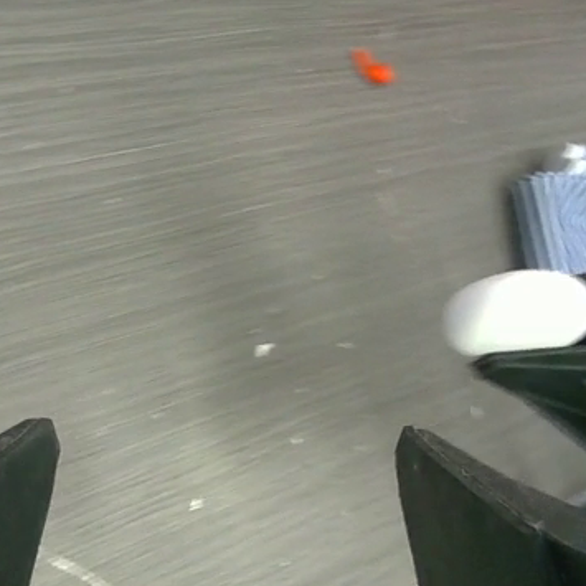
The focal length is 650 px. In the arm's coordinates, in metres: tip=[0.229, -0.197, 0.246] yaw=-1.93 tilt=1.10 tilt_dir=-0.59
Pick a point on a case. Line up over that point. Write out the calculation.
Case: at (519, 316)
Spot straight below the gripper: (52, 456)
Offset right in the picture ≈ 0.117 m
Offset up in the picture ≈ 0.046 m
Picture right, in the arm's axes = (cos(yaw), sin(yaw)) = (cos(-1.93), sin(-1.93)) = (-0.352, -0.936)
Picture up, in the arm's axes = (-sin(yaw), cos(yaw)) = (0.936, -0.352)
Move = offset right × picture right + offset up × picture up = 0.117 × (-0.352, -0.936) + 0.046 × (0.936, -0.352) = (0.002, -0.126) m
Target = tip + move = (0.229, -0.197) + (0.002, -0.126) = (0.231, -0.323) m
Length of the move = √(0.002² + (-0.126)²) = 0.126 m
Lined up before the move (within 0.02 m)? 0.126 ≥ 0.02, so no
